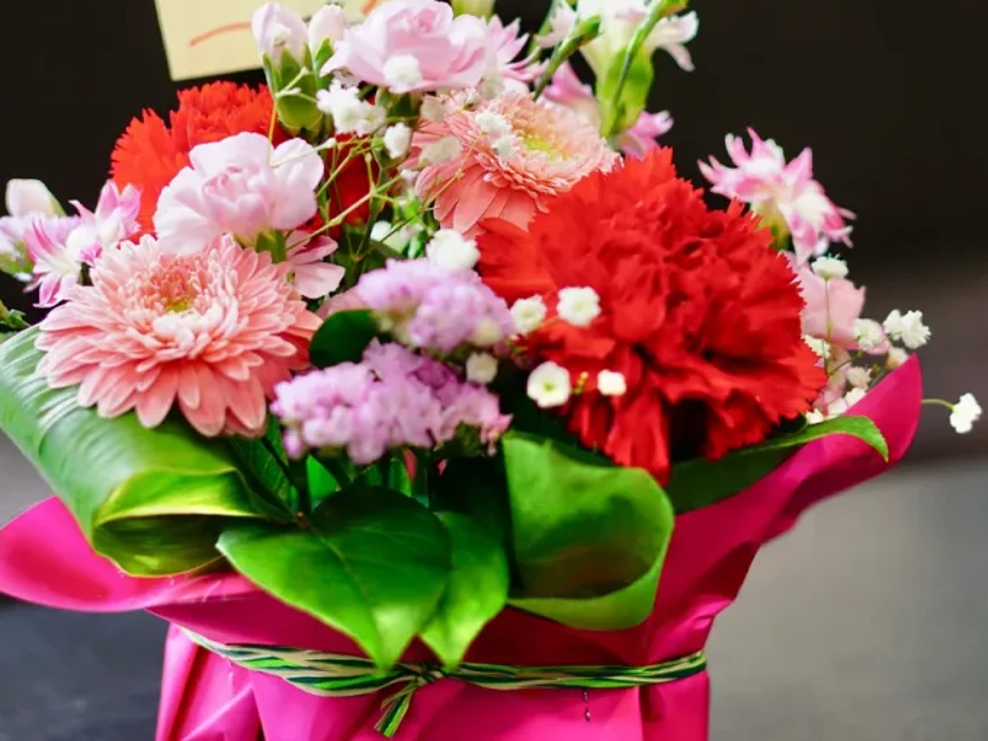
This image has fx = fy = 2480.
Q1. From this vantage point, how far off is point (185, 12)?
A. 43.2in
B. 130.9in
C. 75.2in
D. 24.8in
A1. D. 24.8in

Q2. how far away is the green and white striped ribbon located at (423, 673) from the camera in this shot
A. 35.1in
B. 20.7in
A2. B. 20.7in

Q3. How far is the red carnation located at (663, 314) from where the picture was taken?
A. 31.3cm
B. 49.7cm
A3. B. 49.7cm

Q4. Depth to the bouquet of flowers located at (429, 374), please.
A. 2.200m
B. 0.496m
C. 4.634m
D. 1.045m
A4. B. 0.496m

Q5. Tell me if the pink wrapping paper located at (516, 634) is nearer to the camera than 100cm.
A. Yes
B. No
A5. A. Yes

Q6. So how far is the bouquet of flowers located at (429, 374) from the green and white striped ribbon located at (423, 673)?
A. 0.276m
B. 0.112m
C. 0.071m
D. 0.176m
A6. C. 0.071m

